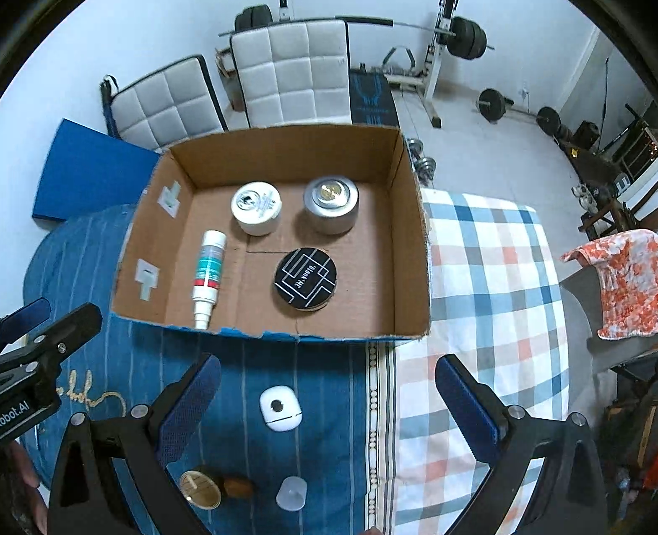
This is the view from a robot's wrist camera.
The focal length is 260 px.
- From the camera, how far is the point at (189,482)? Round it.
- 20 cm or so.
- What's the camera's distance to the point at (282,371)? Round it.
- It's 28 cm away.
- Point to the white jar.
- (256,207)
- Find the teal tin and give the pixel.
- I don't see any teal tin in this image.
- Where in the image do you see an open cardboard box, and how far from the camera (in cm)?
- (287,156), 32 cm
